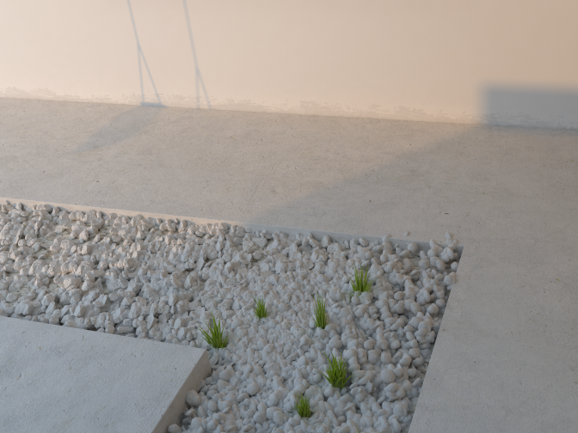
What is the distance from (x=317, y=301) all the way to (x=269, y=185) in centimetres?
107

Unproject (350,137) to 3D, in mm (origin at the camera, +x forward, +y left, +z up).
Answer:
(3815, -309, 393)

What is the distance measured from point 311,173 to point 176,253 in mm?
783

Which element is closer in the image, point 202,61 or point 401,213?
point 401,213

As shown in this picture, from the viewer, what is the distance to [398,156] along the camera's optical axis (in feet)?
11.8

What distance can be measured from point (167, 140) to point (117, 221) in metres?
0.75

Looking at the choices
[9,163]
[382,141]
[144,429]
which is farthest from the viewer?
[9,163]

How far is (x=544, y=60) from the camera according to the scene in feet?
11.5

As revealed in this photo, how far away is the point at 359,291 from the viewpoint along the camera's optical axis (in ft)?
8.95

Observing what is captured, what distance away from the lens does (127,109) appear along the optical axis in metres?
4.43

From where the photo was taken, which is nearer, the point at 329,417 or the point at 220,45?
the point at 329,417

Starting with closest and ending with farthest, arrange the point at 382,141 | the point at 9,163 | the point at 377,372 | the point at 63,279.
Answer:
1. the point at 377,372
2. the point at 63,279
3. the point at 382,141
4. the point at 9,163

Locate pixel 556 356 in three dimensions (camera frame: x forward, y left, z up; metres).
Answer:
(2.34, -0.84, -0.44)

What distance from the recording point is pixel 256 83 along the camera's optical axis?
13.5 feet

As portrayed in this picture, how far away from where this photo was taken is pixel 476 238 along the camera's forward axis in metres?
2.95

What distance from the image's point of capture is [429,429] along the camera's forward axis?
7.07 feet

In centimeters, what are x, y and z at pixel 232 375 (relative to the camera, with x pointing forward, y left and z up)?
(246, 18, -52)

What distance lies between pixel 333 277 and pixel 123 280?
2.70 feet

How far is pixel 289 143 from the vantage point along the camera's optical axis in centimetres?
383

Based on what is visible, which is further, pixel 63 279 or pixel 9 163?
pixel 9 163

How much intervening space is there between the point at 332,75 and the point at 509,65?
89 centimetres

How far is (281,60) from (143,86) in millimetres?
883

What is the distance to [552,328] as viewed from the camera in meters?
2.46
